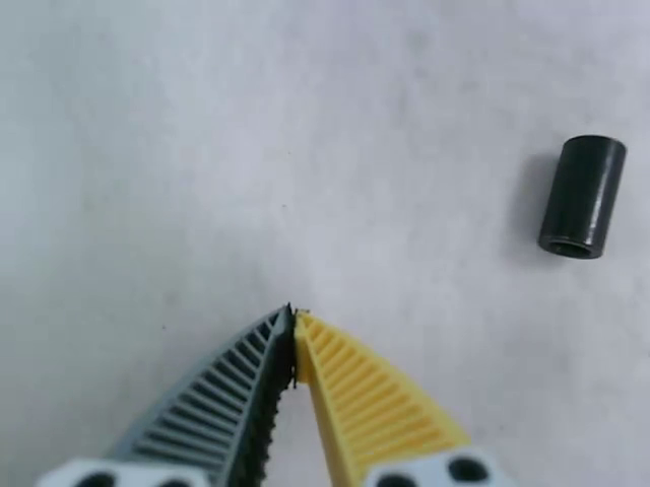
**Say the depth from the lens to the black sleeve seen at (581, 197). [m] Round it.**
About 0.13 meters from the camera.

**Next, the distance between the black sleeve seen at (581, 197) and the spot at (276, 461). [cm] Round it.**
Somewhere around 12 centimeters.

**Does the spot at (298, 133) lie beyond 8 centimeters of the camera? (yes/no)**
Yes.

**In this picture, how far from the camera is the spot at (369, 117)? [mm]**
157 millimeters or so.

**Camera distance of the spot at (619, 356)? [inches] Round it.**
Its depth is about 6 inches.

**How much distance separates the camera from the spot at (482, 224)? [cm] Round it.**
Approximately 15 centimeters.

